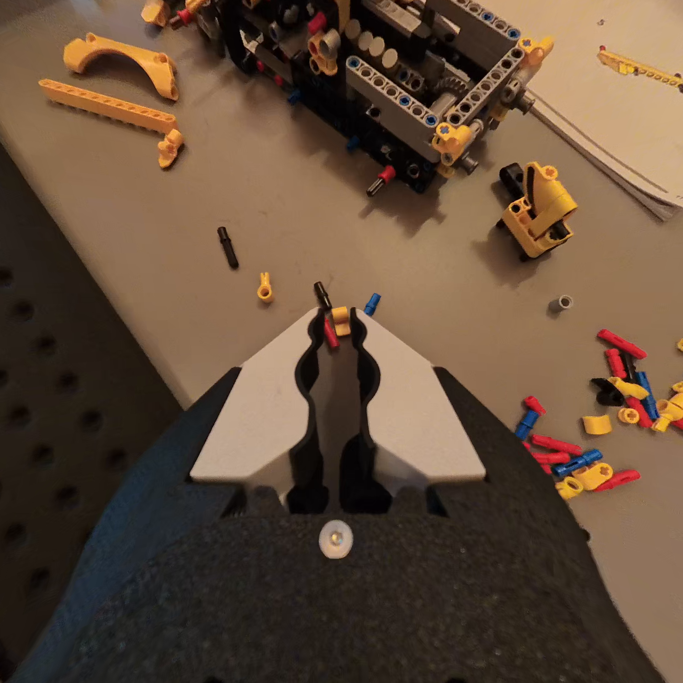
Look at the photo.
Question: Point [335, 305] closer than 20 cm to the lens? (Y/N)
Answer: Y

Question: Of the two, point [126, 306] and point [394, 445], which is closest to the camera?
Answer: point [394, 445]

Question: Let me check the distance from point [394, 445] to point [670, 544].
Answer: 17.7 cm

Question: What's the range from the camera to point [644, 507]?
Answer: 14.1 cm

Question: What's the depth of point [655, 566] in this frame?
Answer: 13.7 cm

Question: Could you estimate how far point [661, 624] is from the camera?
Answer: 13.2 cm

